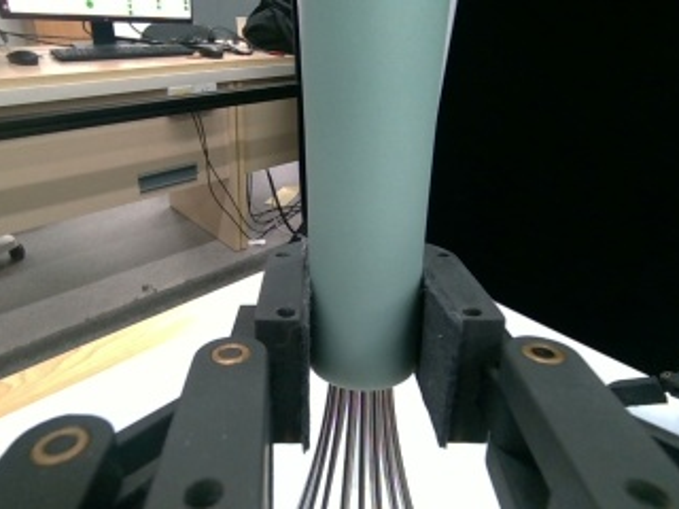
Query: does the point at (198, 79) sit closer to the lens than the whisk at (370, 189) does
(Y/N)
Result: N.
Query: Let me know the depth of the point at (618, 215). Measure in centimetres.
Result: The point at (618, 215) lies at roughly 80.6 centimetres from the camera.
Query: Which is further off, the point at (588, 295) or the point at (346, 401)?
Result: In this photo, of the point at (588, 295) and the point at (346, 401), the more distant one is the point at (588, 295).
